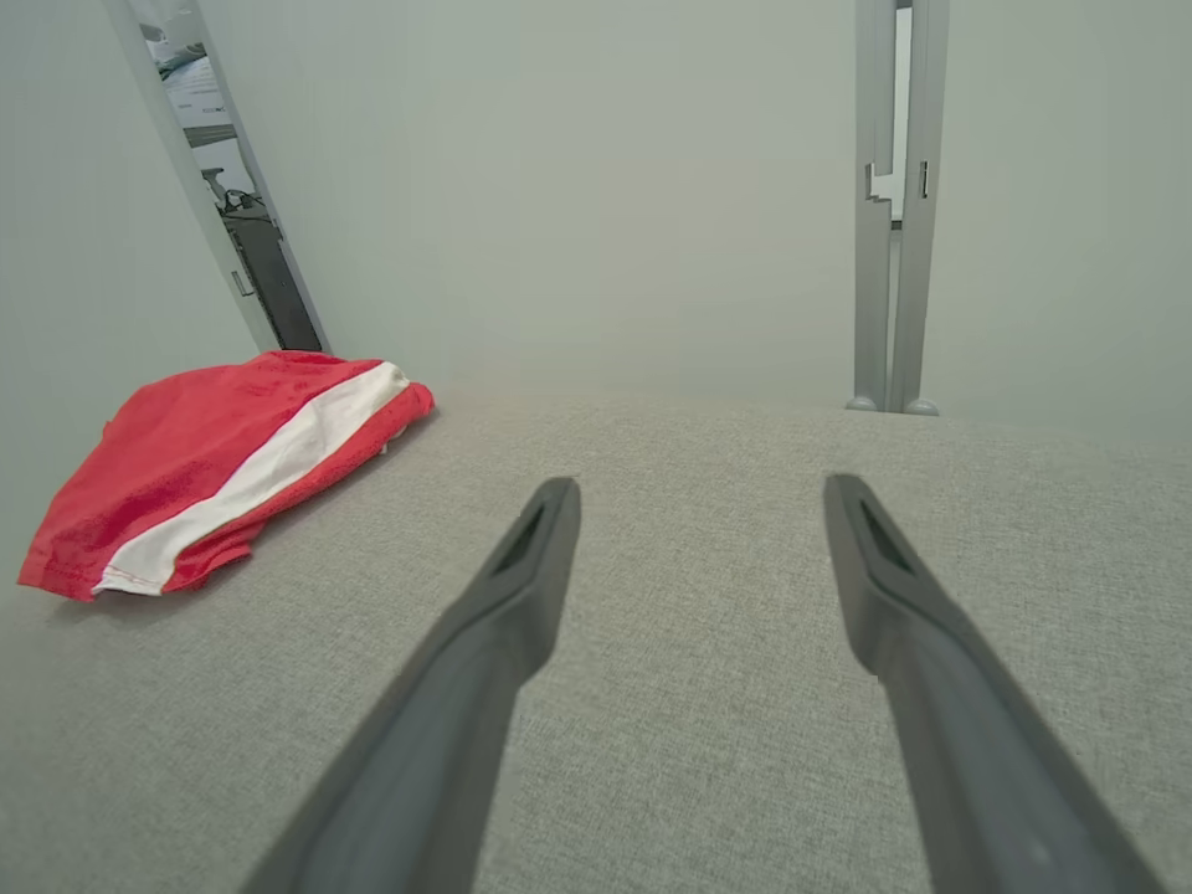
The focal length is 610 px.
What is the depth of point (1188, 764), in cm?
19.1
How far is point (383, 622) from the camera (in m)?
0.30
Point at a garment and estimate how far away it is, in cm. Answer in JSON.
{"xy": [235, 438], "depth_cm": 40.5}
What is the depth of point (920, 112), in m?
0.58
